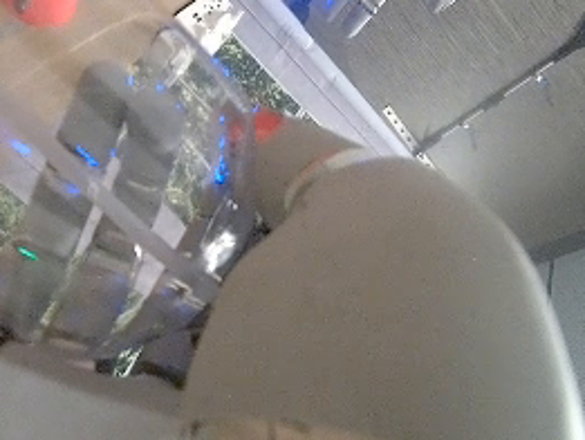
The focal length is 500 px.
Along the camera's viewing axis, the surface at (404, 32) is 203 centimetres out.
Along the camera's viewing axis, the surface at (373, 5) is 41 centimetres out.
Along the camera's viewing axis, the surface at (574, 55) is 190 centimetres out.
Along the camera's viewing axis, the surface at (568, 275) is 216 centimetres out.
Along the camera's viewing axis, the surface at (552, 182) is 215 centimetres out.
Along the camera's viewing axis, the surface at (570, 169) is 210 centimetres out.
